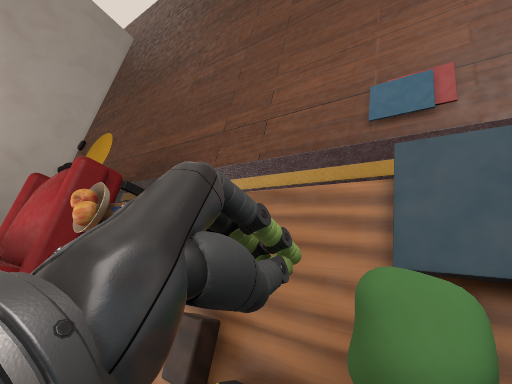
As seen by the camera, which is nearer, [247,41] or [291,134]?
[291,134]

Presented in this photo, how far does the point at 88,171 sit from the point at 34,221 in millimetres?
500

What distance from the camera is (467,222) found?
1.006 feet

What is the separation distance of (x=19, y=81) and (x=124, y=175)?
7.785 ft

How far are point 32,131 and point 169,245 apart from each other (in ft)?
15.74

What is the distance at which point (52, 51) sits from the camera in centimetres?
397.1

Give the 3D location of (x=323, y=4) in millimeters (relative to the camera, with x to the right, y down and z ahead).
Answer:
(502, -1396, 2031)

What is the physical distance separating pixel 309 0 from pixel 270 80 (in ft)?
2.54

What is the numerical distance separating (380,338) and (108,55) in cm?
566.7

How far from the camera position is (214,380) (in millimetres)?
432

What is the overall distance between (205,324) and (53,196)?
1.99 metres

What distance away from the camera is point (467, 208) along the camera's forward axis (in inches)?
12.29

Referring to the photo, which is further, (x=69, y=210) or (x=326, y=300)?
(x=69, y=210)

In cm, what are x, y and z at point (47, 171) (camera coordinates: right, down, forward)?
(-292.3, -28.7, 382.5)

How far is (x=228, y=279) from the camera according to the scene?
0.10m

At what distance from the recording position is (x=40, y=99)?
12.521ft

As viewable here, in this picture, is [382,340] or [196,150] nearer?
[382,340]

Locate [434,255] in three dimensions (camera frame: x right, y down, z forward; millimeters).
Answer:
(204, 73, 312)

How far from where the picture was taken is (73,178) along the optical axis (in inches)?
72.65

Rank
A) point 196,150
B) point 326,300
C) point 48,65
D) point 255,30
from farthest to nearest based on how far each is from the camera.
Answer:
point 48,65, point 255,30, point 196,150, point 326,300

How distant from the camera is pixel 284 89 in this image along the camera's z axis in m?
1.88

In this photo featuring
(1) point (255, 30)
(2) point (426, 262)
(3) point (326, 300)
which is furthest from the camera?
(1) point (255, 30)

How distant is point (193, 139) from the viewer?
231.4 centimetres
